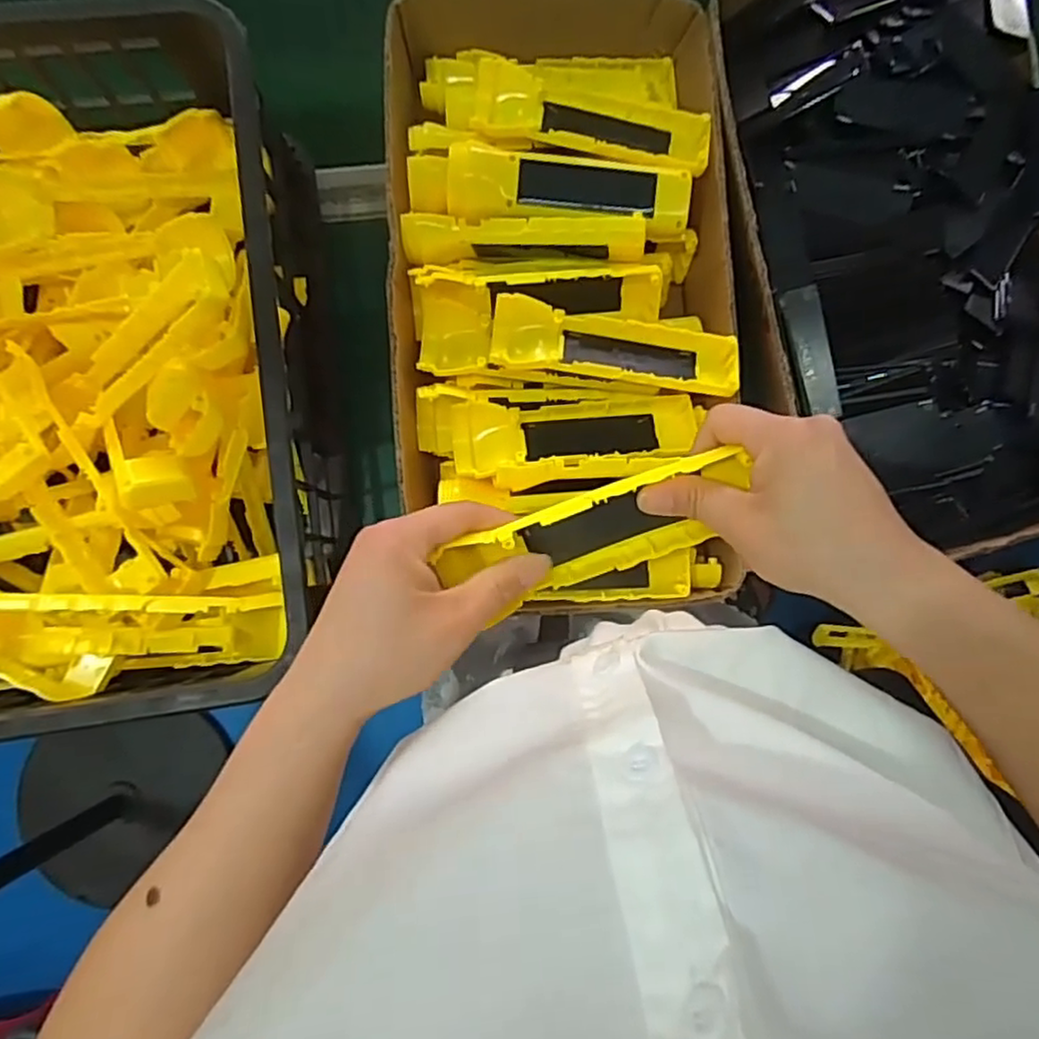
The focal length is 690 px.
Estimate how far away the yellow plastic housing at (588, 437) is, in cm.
45.8
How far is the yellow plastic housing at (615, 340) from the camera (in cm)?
45.5
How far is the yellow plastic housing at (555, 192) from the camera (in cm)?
46.8
